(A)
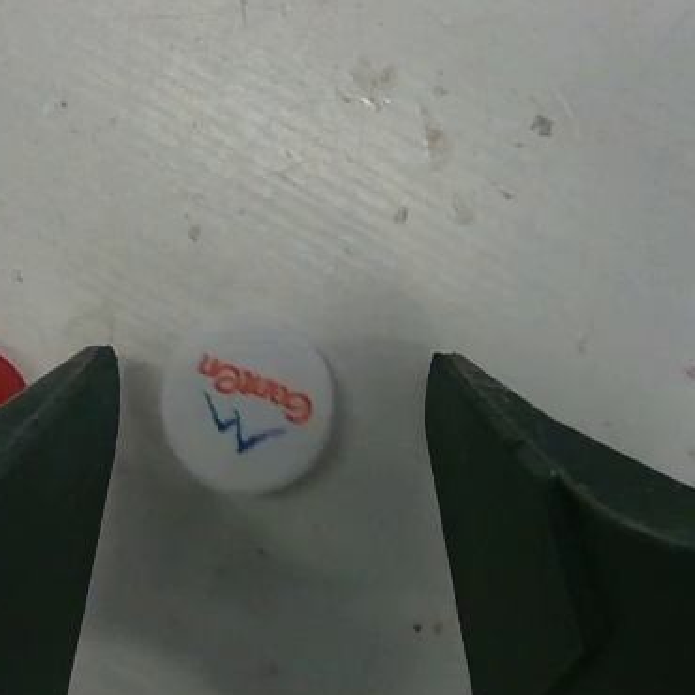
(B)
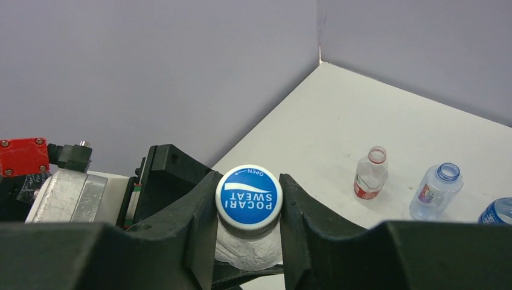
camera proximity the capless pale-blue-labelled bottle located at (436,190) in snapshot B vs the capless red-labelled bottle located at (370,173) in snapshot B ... The capless pale-blue-labelled bottle
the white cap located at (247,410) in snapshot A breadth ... 1.3 in
